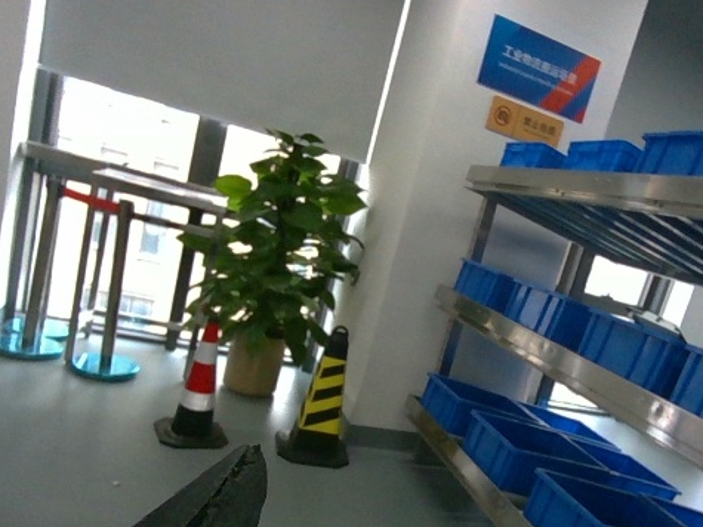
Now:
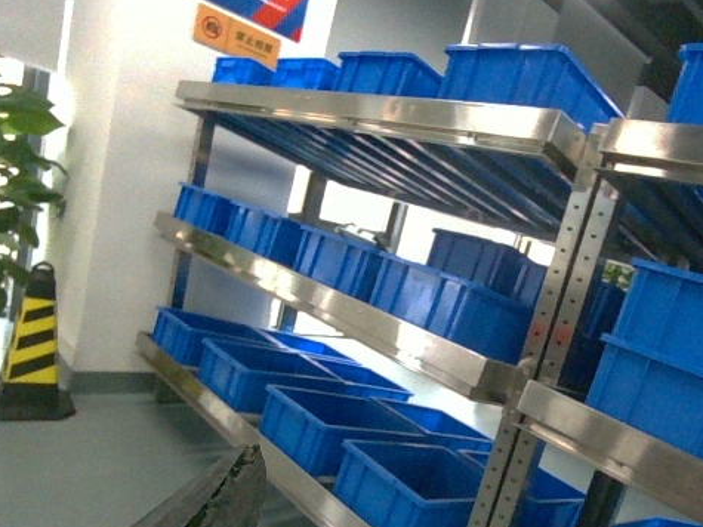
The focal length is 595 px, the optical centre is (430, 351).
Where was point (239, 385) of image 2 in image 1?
[505, 463]
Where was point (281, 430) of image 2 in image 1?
[549, 518]
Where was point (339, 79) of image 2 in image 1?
[642, 160]
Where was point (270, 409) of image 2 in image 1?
[537, 493]
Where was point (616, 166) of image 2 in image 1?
out of view
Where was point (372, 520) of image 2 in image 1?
out of view
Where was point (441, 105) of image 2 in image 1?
out of view
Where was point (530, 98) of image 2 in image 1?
out of view
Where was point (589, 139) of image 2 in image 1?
out of view
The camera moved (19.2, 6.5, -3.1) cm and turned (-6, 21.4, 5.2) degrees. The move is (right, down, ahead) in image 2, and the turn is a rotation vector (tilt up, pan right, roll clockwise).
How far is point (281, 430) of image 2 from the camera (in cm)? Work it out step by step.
Same point in image 1: (549, 518)
Lens distortion: small
Without the rotation = (549, 518) rotated by (6, -21.4, -5.2) degrees = (336, 450)
Shift in x = 336 - 281 = 55 px
Pixels from centre = 336 - 430 = -94 px
Depth = (focal length * move right - pixels from centre * move ahead) / shift = (595 * 19.2 - (-94) * (-3.1)) / 55 = (11424 - 291.4) / 55 = 11132.6 / 55 = 202.4 cm
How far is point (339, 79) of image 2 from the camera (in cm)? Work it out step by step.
Same point in image 1: (642, 160)
Lens distortion: small
Without the rotation = (642, 160) rotated by (6, -21.4, -5.2) degrees = (395, 92)
Shift in x = 395 - 339 = 56 px
Pixels from centre = 395 - 430 = -35 px
Depth = (focal length * move right - pixels from centre * move ahead) / shift = (595 * 19.2 - (-35) * (-3.1)) / 56 = (11424 - 108.5) / 56 = 11315.5 / 56 = 202.1 cm
